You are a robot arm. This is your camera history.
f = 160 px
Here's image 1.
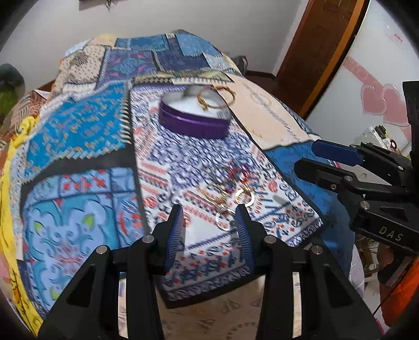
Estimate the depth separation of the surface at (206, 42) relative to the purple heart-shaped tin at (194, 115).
44.0cm.
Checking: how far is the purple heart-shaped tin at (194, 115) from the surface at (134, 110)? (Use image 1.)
10.7cm.
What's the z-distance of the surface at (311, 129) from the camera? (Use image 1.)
33.6cm.
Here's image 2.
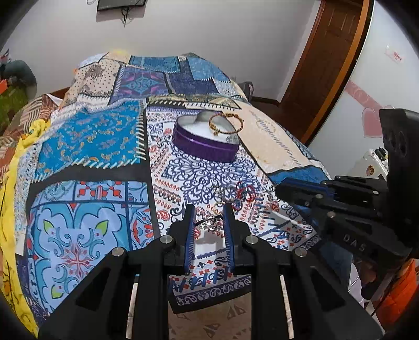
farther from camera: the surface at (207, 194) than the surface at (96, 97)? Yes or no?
No.
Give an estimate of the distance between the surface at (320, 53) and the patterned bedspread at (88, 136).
221.1cm.
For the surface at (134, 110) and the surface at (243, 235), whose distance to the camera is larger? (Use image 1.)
The surface at (134, 110).
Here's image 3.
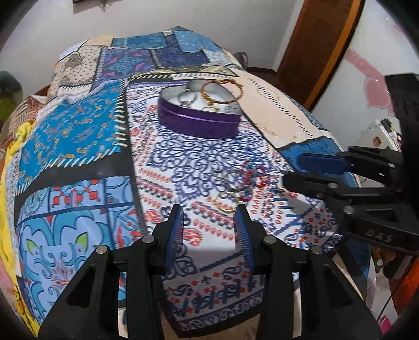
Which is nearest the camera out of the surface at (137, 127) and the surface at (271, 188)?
The surface at (271, 188).
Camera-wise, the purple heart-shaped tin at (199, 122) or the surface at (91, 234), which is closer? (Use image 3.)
The surface at (91, 234).
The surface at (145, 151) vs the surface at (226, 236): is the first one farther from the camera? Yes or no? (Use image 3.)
Yes.
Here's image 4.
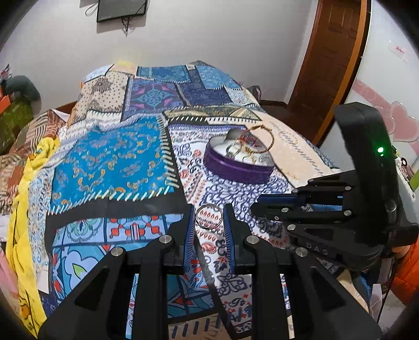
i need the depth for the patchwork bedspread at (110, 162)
20.8cm.
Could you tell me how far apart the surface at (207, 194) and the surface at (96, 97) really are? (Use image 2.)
47.9cm.
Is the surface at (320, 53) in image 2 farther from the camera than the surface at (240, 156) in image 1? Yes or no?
Yes.
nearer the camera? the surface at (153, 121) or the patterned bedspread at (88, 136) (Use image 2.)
The patterned bedspread at (88, 136).
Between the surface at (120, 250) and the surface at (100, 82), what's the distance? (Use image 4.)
61.3cm.
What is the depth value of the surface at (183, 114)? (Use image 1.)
18.3cm.
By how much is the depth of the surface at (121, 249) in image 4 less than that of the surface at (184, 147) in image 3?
10.1cm.
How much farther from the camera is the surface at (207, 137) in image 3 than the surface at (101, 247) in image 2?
6.4cm.
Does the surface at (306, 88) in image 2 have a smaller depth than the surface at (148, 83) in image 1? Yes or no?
No.
